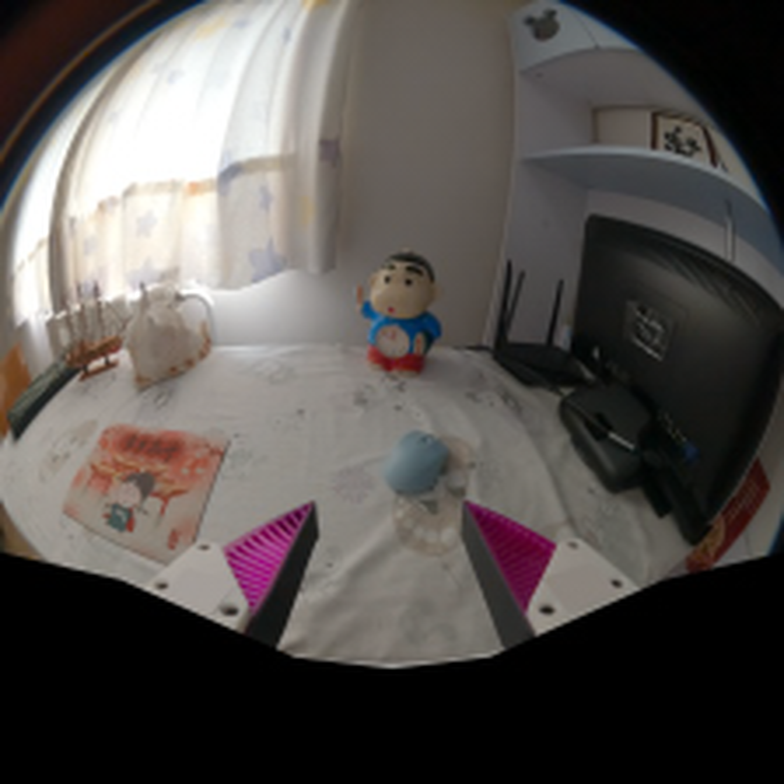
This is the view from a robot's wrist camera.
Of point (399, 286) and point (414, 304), point (399, 286) is higher.
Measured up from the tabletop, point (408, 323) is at 10.2cm.
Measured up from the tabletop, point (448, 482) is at 0.0cm.
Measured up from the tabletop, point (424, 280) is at 17.9cm.
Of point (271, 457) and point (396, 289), point (271, 457) is lower.
